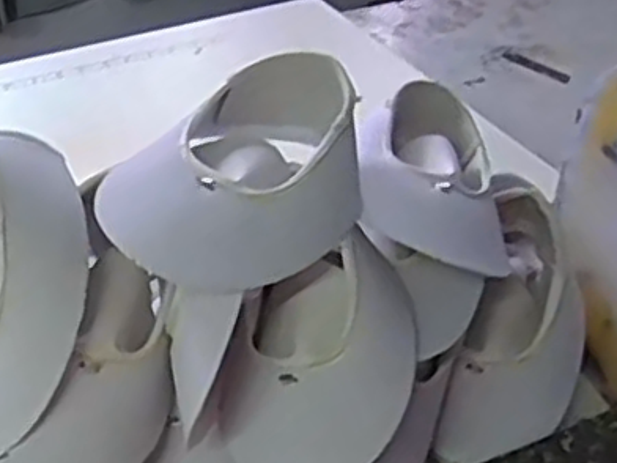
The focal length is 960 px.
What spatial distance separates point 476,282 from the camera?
52.0 cm

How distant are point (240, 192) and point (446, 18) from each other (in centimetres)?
75.1

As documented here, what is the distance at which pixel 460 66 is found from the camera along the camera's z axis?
104.9cm

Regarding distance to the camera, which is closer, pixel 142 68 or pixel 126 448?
pixel 126 448

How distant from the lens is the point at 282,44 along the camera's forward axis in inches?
40.96

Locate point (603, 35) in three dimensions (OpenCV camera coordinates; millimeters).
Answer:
(319, -213, 1051)

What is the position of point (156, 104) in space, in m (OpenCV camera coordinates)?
(-0.152, -0.127, 0.942)

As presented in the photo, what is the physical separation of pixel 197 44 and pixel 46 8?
1.246 meters

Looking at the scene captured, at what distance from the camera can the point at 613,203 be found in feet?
1.999

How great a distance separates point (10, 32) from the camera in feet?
7.064

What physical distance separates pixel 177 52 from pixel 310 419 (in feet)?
2.048

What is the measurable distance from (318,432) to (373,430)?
0.029 m

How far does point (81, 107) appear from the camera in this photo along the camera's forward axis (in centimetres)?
93.0

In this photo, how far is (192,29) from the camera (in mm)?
1075

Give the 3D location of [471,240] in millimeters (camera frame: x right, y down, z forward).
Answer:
(87, 4, 524)

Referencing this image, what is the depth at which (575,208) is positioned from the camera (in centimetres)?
64.4

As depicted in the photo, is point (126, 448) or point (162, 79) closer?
point (126, 448)

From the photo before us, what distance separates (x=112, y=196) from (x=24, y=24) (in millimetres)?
1839

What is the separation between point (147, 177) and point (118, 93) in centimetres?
51.0

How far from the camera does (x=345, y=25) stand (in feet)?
3.483
